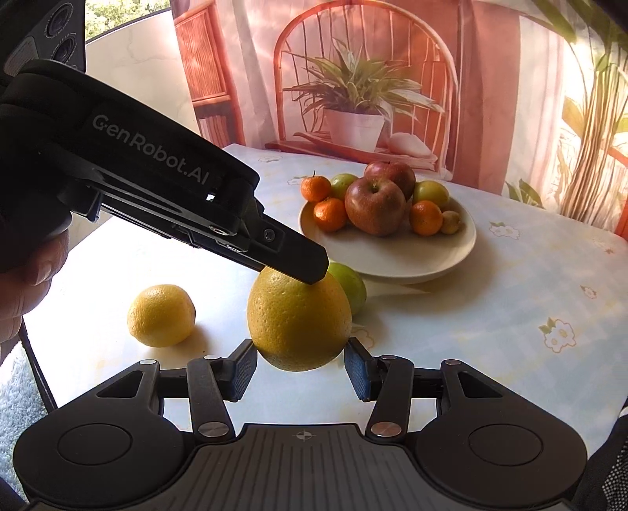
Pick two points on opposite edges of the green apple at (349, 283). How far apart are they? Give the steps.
True span ≈ 4.0 cm
Edges: (338, 263), (362, 306)
Span in the image = √((362 - 338)² + (306 - 263)²) = 49 px
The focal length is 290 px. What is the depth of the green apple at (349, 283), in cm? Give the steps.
Distance = focal length × true span / span in the image = 290 × 4.0 / 49 = 23.7 cm
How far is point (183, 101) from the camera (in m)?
0.88
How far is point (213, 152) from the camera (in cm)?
6.8
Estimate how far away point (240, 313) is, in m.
0.27
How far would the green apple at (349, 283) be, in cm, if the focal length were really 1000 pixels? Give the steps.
Distance = focal length × true span / span in the image = 1000 × 4.0 / 49 = 81.6 cm
